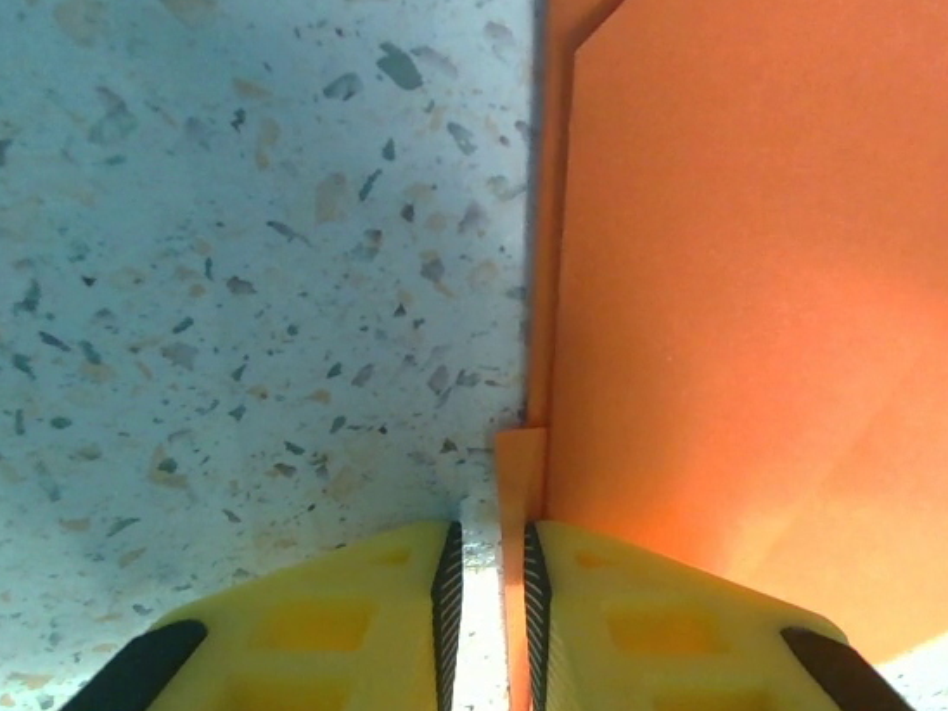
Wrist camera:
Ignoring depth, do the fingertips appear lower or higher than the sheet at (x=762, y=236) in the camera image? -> In the camera image, the fingertips appear lower than the sheet at (x=762, y=236).
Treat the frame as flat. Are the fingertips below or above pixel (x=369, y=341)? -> The fingertips appear below pixel (x=369, y=341) in the frame.
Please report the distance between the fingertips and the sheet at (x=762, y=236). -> The gap is 6 centimeters.
